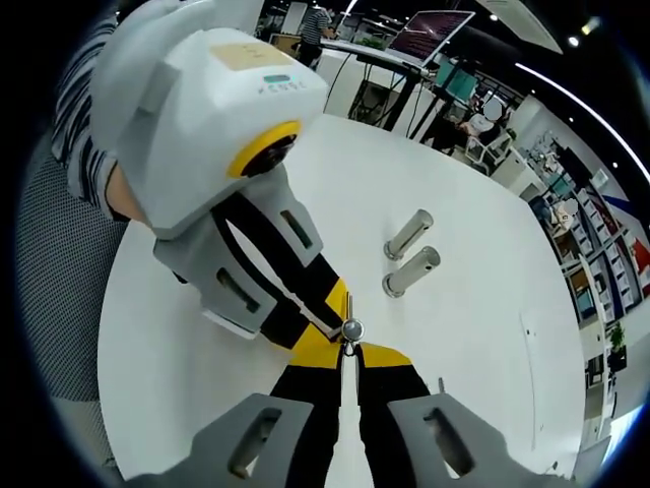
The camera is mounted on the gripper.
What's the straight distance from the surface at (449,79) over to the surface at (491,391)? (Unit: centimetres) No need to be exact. 181 cm.
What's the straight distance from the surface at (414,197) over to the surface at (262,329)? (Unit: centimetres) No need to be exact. 30 cm.
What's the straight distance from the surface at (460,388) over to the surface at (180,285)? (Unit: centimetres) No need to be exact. 30 cm.
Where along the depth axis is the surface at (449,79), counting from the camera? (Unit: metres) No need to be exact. 1.07 m.
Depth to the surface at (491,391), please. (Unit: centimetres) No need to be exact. 17 cm.
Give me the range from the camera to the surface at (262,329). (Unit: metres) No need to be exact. 0.10 m.
